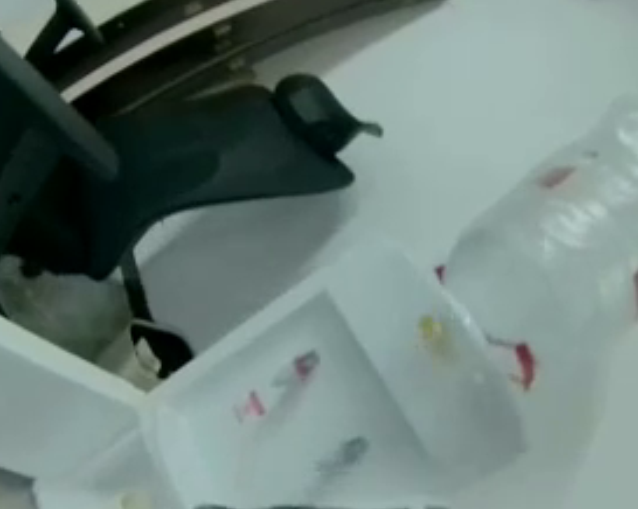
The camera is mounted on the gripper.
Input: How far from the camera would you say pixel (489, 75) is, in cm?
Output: 103.7 cm
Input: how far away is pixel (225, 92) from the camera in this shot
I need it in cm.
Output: 94.8 cm
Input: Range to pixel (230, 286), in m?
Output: 1.048 m
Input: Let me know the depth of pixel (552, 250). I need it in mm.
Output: 399 mm
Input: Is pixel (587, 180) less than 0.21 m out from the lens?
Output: no
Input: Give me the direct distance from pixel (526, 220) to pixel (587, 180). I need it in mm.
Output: 101 mm
